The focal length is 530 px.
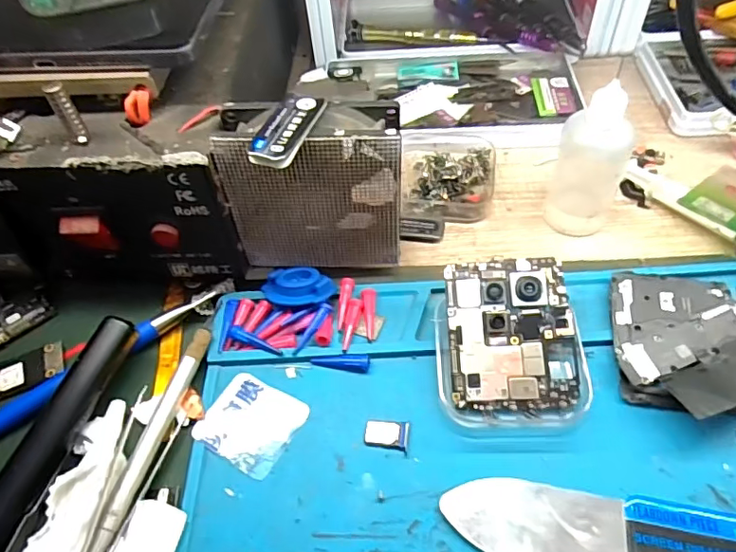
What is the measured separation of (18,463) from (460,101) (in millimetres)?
322

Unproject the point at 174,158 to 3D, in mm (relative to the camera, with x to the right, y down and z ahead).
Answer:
(-78, -47, 214)

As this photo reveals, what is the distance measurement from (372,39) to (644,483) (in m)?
0.358

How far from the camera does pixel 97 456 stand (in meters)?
0.215

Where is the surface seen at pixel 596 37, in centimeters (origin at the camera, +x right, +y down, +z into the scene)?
(16.3, -17.1, 37.9)

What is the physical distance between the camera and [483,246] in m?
0.295

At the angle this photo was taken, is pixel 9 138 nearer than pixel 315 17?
Yes

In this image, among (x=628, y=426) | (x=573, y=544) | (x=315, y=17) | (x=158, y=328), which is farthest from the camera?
(x=315, y=17)

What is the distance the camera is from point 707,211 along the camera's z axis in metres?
0.270

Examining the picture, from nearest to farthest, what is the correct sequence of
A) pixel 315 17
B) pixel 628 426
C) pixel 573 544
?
pixel 573 544 → pixel 628 426 → pixel 315 17

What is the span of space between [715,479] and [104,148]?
28.1cm

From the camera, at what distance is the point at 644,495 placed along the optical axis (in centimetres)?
20.4

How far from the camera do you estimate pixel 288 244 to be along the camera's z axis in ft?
0.876

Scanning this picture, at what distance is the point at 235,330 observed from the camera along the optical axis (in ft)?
0.841

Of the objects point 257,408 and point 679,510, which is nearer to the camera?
point 679,510

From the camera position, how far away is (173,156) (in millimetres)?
214

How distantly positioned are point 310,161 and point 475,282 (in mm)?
91

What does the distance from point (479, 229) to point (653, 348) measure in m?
0.110

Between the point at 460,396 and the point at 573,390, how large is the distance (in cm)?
4.8

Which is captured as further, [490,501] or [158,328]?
[158,328]

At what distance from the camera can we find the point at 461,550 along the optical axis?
0.646 feet

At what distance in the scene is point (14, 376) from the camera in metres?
0.251

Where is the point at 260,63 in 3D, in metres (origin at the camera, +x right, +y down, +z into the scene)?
(-0.062, -0.122, 0.304)
